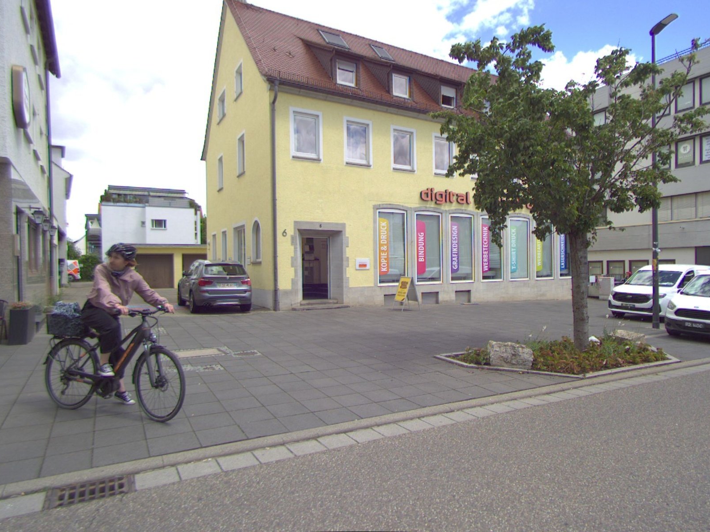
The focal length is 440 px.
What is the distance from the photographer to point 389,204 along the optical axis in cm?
1682

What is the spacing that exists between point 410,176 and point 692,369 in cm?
1203

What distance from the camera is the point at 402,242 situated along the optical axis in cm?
1715

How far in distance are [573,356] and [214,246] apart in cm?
1942

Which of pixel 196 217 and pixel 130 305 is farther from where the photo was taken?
pixel 196 217

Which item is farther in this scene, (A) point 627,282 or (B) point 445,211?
(B) point 445,211

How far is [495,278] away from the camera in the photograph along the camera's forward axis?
19.7 meters

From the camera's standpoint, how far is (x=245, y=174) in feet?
54.9

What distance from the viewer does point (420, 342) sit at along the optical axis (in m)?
8.39

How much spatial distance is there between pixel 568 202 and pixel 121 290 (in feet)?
20.5

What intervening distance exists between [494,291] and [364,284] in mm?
6829

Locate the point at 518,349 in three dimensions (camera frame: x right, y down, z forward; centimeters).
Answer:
(255, 126, 677)

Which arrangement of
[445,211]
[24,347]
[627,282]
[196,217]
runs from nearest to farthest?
[24,347] < [627,282] < [445,211] < [196,217]

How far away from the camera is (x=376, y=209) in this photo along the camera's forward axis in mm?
16507

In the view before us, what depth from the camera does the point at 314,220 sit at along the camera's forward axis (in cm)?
1529

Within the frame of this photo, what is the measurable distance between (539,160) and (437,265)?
11145 millimetres

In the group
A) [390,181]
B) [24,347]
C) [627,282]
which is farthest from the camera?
[390,181]

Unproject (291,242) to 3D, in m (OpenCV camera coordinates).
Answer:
(-2.16, -0.76, 14.88)

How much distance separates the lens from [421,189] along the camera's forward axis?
17.4 m

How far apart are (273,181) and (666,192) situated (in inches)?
1120

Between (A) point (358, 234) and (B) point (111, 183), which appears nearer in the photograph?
(A) point (358, 234)

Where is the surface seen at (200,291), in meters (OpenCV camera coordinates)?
(-4.67, 0.74, 13.31)

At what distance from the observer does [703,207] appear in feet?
91.7
